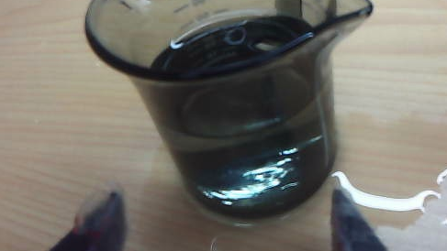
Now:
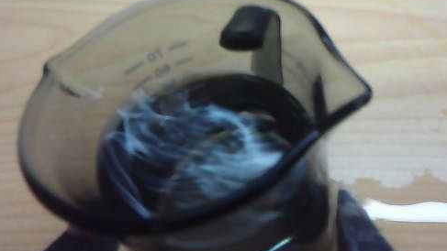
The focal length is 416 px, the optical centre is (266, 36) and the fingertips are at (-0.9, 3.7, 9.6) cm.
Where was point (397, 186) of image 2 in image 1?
[385, 121]
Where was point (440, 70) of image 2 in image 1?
[444, 35]
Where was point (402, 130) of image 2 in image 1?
[398, 80]
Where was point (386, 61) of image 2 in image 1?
[396, 25]
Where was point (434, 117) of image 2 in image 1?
[430, 73]
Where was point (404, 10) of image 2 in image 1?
out of view
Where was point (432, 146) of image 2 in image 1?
[423, 94]
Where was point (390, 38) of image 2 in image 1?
[404, 6]
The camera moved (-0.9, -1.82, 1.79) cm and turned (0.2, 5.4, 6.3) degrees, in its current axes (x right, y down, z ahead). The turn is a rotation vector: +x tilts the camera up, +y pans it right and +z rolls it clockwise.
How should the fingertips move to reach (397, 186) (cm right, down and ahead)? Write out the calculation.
Same point in image 1: (385, 121)
Lens distortion: small
Corrected for the turn = (385, 121) rotated by (-0.2, -5.4, -6.3) degrees = (352, 109)
Disparity in y = 109 - 186 = -77 px
Pixels from centre = 109 - 36 = 73 px
Depth = (focal length × move down - pixels from centre × move ahead) / disparity = (416 × (-1.82) - 73 × 1.79) / (-77) = (-757.12 - 130.67) / (-77) = -887.79 / (-77) = 11.5 cm
Right of the camera = (x - centre x) × depth / focal length = (397 - 266) × 11.5 / 416 = 3.6 cm
Down from the camera = (y - centre y) × depth / focal length = (186 - 36) × 11.5 / 416 = 4.1 cm
From the fingertips = (right, down, depth) - fingertips = (3.6, 4.1, 11.5) - (-0.9, 3.7, 9.6) = (4.5, 0.4, 1.9) cm
Between the fingers? no
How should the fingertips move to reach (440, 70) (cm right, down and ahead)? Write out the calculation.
Same point in image 1: (444, 35)
Lens distortion: small
Corrected for the turn = (444, 35) rotated by (-0.2, -5.4, -6.3) degrees = (398, 20)
Disparity in y = 20 - 70 = -50 px
Pixels from centre = 20 - 36 = -16 px
Depth = (focal length × move down - pixels from centre × move ahead) / disparity = (416 × (-1.82) - (-16) × 1.79) / (-50) = (-757.12 - (-28.64)) / (-50) = -728.48 / (-50) = 14.6 cm
Right of the camera = (x - centre x) × depth / focal length = (440 - 266) × 14.6 / 416 = 6.1 cm
Down from the camera = (y - centre y) × depth / focal length = (70 - 36) × 14.6 / 416 = 1.2 cm
From the fingertips = (right, down, depth) - fingertips = (6.1, 1.2, 14.6) - (-0.9, 3.7, 9.6) = (7.0, -2.5, 5.0) cm
Between the fingers? no
